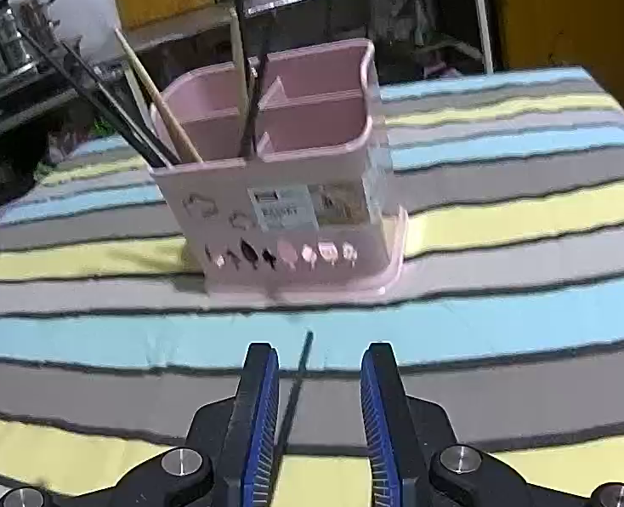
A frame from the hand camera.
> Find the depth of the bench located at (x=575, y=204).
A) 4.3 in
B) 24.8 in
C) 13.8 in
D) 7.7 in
C
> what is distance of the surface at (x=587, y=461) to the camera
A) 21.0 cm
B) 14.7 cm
A
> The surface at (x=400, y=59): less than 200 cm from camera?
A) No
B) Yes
B
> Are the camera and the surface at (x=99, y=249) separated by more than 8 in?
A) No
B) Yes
B
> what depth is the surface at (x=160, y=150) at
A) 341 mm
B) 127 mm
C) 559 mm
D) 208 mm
A
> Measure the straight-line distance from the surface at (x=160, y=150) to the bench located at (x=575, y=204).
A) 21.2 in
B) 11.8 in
B
